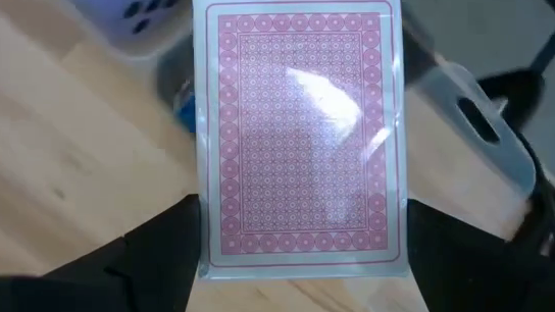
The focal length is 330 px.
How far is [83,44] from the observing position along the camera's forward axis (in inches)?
10.88

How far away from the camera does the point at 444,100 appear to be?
0.312 metres

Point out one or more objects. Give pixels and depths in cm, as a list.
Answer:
- pink-backed playing card (297, 134): 10.2 cm

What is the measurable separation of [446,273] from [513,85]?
0.369 m

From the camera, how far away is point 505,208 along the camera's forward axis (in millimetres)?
382

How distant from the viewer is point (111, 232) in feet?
0.912

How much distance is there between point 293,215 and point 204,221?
2.7cm

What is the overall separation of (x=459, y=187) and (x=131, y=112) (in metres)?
0.347

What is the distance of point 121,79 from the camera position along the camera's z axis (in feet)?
0.931

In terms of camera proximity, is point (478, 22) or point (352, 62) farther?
point (478, 22)

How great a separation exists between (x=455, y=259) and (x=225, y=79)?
3.10 inches

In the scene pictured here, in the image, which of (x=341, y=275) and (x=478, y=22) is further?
(x=478, y=22)

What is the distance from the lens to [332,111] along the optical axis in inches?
4.04

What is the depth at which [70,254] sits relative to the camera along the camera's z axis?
26.9 centimetres

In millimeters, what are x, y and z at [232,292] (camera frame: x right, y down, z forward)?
(-42, 125, 303)

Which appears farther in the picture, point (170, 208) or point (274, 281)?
point (274, 281)

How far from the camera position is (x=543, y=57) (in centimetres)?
152.3

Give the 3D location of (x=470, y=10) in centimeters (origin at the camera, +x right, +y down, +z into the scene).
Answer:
(82.1, -61.8, 141.0)
